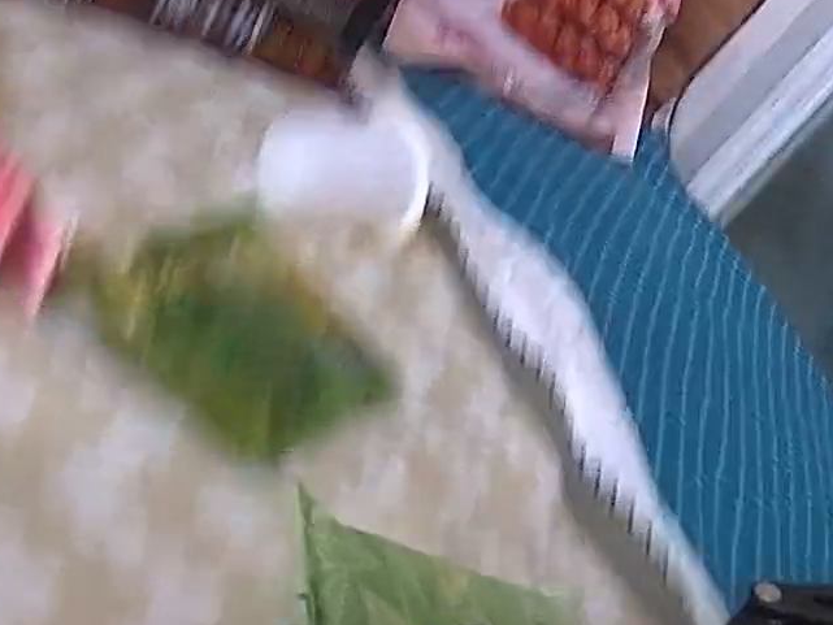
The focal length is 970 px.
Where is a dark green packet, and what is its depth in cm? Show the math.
Pixel: (207, 307)
Edges: (145, 241), (315, 436)
Size in the image = sqrt((315 - 145)^2 + (436 - 241)^2) = 259 px
Physical size: about 6.4 cm
Distance from the camera = focal length * physical size / size in the image = 970 * 6.4 / 259 = 24.0 cm
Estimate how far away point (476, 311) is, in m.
0.338
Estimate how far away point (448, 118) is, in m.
0.463
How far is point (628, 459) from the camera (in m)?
0.317
